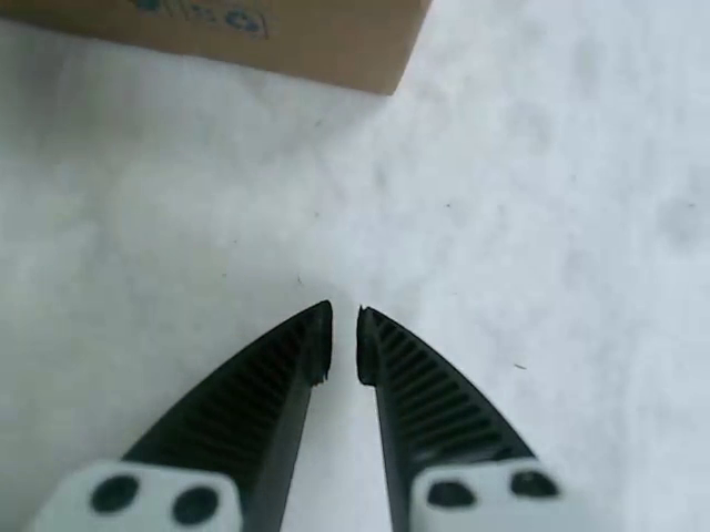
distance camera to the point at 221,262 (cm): 14.2
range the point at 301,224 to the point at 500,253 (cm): 5.9
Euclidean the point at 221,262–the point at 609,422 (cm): 12.0
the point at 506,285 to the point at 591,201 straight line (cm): 3.6
